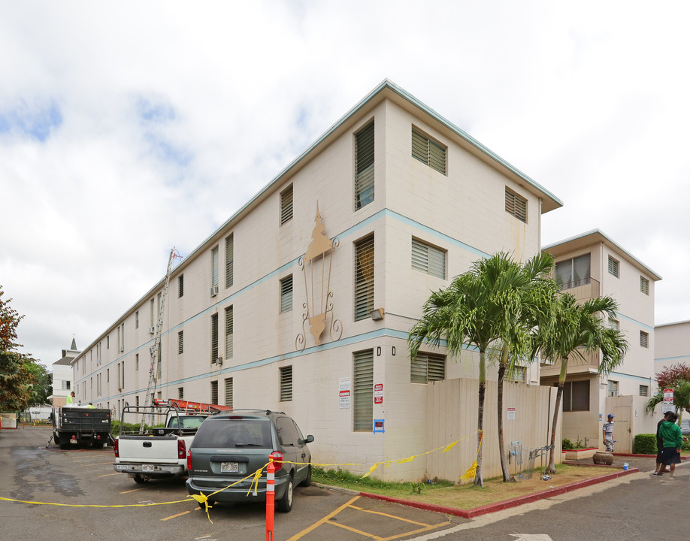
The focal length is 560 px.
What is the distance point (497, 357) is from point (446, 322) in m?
2.16

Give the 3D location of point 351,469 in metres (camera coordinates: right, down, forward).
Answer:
(0.15, 4.74, 13.45)

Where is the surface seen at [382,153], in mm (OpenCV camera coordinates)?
(916, -2877, 13898)

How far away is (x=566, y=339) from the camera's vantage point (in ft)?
44.3

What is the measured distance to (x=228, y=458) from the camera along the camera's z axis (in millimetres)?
9281

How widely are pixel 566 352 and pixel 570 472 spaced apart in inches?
145

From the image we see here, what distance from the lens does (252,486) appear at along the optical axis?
358 inches

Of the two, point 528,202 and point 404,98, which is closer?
point 404,98

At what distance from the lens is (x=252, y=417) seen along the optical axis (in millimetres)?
9906

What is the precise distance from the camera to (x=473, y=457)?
13141mm

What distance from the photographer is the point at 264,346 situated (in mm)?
18938

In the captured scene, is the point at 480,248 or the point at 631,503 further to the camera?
the point at 480,248

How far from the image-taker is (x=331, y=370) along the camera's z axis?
14.9m

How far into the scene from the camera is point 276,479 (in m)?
9.25

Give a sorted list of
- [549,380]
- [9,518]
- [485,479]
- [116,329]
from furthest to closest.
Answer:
[116,329] > [549,380] > [485,479] > [9,518]

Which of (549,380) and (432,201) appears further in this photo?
(549,380)

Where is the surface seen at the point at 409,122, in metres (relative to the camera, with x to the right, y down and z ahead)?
(1.66, -3.84, 14.62)

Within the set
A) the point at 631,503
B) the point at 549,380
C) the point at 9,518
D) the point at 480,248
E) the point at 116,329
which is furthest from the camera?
the point at 116,329

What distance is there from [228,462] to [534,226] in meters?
13.6

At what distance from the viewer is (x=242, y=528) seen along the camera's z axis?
858cm

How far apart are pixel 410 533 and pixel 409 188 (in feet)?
27.7

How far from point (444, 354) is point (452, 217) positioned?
12.4 ft

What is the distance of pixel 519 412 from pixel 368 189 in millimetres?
7322
